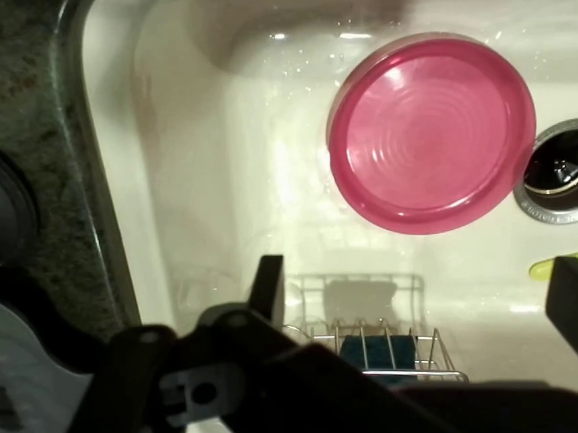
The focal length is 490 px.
Q1. quick q: the dark sponge at pixel (x=394, y=360) farther from cam than the sink at pixel (x=184, y=180)?
A1. yes

Q2. So how far away from us is the pink plate at pixel (x=431, y=133) in this picture?
A2. 44.8cm

Q3. Determine whether the surface at (x=301, y=66) or the surface at (x=149, y=289) is closer to the camera.
A3. the surface at (x=149, y=289)

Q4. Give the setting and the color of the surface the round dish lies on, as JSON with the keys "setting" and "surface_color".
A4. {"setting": "sink", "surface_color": "white"}

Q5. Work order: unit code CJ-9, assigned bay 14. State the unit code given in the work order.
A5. The unit code is CJ-9.

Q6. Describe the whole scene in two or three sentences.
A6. A robot gripper's dark jaws hang over a white sink seen from above. A round pink plate lies in the sink beside a dark drain opening, and a wire rack holding a dark sponge is near the bottom. A dark speckled countertop runs along the left side.

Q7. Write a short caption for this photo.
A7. Pink plate in a white sink

